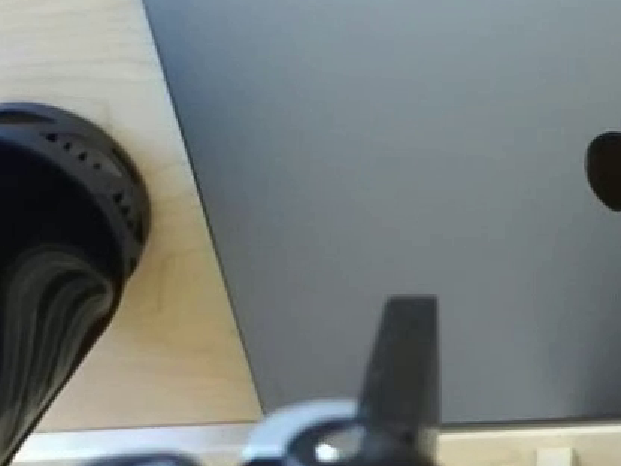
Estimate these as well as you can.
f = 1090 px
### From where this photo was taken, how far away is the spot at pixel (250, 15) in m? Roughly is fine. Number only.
0.42

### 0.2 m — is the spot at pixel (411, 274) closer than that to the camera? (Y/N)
N

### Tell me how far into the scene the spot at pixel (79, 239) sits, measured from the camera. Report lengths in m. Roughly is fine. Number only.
0.44

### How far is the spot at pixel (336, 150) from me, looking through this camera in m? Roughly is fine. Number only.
0.44

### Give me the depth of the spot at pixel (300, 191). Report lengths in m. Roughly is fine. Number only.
0.45

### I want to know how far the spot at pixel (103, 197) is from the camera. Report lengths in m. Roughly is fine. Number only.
0.46

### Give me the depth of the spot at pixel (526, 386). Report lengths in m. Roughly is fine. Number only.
0.47

